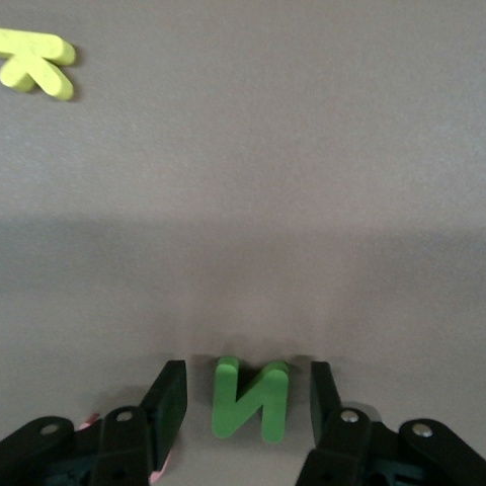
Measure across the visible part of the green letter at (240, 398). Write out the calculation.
Physical size: about 2.9 cm
Edge pixels: (213, 397), (287, 402)
Apparent size = sqrt((287 - 213)^2 + (402 - 397)^2) = 74 px
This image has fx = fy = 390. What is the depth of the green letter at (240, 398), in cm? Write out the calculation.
Distance from the camera = focal length * physical size / apparent size = 390 * 2.9 / 74 = 15.3 cm
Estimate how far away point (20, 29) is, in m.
0.15
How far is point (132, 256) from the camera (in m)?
0.16
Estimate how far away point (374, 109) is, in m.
0.15
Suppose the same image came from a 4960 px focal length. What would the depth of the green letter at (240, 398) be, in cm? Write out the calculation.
Distance from the camera = focal length * physical size / apparent size = 4960 * 2.9 / 74 = 194.4 cm
